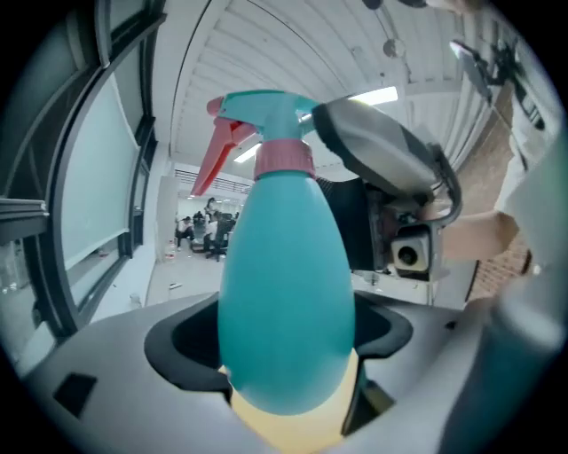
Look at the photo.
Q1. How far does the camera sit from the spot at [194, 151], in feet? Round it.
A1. Roughly 10 ft from the viewpoint.

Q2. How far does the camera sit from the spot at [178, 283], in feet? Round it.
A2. Roughly 6 ft from the viewpoint.

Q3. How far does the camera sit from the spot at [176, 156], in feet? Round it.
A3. Roughly 10 ft from the viewpoint.

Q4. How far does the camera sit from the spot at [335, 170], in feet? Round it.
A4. Roughly 12 ft from the viewpoint.

